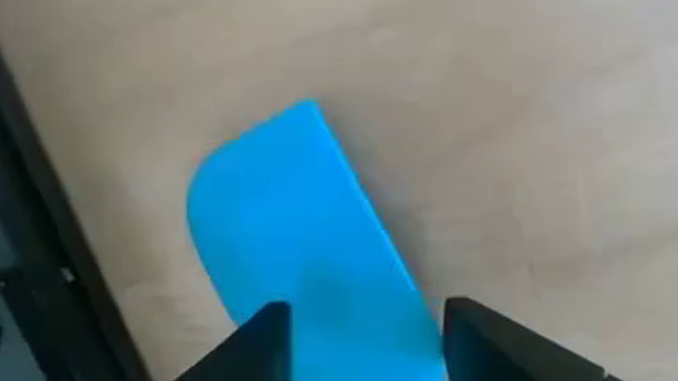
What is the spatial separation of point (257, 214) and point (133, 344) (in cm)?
4.7

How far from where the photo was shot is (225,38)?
0.381ft

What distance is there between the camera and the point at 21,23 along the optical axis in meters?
0.121

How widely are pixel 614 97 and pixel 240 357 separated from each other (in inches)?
3.06

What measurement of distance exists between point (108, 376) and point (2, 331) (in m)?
0.024

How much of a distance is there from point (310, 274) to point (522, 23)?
60 mm

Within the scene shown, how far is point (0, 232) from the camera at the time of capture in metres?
0.112

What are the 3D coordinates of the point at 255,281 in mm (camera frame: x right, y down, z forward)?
(-17, 19, 124)

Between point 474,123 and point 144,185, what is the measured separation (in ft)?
0.223

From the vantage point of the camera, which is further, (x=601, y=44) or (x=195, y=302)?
(x=195, y=302)

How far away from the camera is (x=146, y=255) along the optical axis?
0.431ft

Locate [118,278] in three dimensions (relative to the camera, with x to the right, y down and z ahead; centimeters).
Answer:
(-5.0, 2.0, 13.4)

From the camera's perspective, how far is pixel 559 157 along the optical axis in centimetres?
11.4

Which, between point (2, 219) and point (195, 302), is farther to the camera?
point (195, 302)

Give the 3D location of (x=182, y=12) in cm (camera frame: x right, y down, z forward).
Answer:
(-3.0, -3.4, 11.6)

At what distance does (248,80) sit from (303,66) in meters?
0.011

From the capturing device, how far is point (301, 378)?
0.127m

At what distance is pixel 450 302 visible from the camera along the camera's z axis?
105 mm

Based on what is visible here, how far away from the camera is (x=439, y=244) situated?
12.1 centimetres

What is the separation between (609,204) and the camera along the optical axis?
0.376 feet
